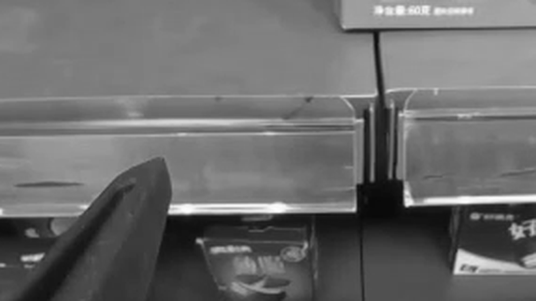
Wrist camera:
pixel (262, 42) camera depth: 28.2 centimetres.
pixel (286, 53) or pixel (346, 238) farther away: Pixel (346, 238).
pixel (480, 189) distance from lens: 25.0 centimetres.
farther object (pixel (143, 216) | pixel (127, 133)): Pixel (127, 133).
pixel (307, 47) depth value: 27.5 centimetres.
